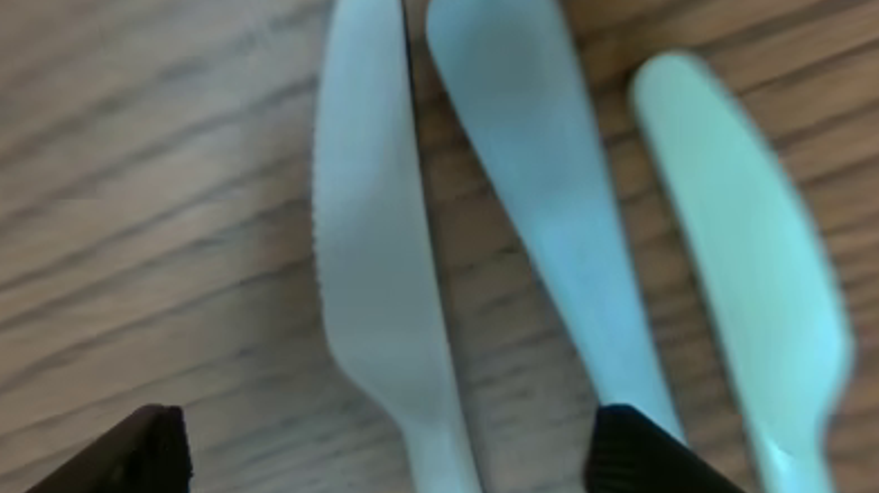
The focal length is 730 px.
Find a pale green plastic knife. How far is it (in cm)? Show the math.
Position in the image: (754, 243)
Opposite edges: (719, 326), (838, 286)
Span in pixels = √((838 - 719)² + (326 - 286)²) = 126 px
Real span ≈ 2.3 cm
Depth = focal length × real span / span in pixels = 730 × 2.3 / 126 = 13.3 cm
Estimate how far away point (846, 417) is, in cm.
14.3
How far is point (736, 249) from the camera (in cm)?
13.3
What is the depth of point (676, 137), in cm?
12.9
